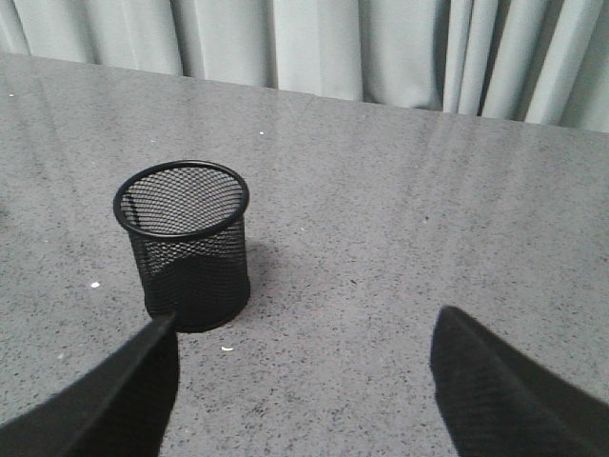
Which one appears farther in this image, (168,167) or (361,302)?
(361,302)

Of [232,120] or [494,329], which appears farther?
[232,120]

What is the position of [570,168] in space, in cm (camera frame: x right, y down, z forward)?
(30.5, -5.9, 54.8)

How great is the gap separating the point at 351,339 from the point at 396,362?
0.035m

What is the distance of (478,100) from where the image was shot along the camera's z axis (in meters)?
0.668

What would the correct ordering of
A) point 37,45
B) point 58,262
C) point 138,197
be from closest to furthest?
point 138,197 → point 58,262 → point 37,45

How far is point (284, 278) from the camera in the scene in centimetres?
39.0

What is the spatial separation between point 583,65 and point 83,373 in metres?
0.665

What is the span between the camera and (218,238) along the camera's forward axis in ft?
1.009

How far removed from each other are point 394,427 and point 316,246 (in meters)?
0.176

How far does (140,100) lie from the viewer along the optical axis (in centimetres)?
65.7

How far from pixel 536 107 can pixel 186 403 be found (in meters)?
0.589

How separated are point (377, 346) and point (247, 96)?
0.457 meters

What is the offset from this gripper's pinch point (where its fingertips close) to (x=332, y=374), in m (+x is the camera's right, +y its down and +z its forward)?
(0.016, 0.075, 0.202)

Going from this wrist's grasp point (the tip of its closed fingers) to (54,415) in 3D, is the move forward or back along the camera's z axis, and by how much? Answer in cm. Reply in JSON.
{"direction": "back", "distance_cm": 4.5}

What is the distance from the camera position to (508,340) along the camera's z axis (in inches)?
13.69

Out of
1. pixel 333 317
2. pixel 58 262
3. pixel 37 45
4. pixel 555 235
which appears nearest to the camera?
pixel 333 317

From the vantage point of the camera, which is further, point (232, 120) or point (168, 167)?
point (232, 120)

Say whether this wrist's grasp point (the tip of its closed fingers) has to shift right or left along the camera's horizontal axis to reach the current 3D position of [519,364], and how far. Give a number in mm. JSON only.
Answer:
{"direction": "right", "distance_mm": 37}

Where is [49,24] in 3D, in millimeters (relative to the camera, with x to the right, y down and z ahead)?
(-406, -304, 736)

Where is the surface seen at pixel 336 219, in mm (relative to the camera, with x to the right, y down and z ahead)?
(28, 1, 458)

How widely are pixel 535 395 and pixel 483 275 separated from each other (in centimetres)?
34.7

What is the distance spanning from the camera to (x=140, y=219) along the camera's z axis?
343 mm

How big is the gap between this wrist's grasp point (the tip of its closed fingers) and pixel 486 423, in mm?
45

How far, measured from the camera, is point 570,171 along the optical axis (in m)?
0.542

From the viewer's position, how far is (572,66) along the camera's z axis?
0.607m

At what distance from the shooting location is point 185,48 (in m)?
0.727
